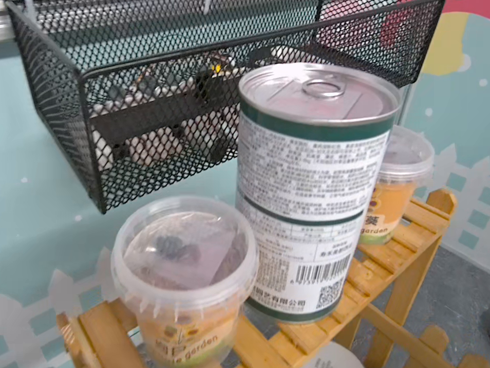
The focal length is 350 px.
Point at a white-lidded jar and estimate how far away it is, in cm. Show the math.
Location: (185, 255)
Opposite edges: (123, 302), (257, 258)
Apparent span = sqrt((257 - 123)^2 + (302 - 258)^2) = 141 px
True span ≈ 6.1 cm
Depth = focal length * true span / apparent span = 350 * 6.1 / 141 = 15.1 cm
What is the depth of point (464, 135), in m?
0.645
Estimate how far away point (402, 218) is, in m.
0.290
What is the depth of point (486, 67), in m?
0.585
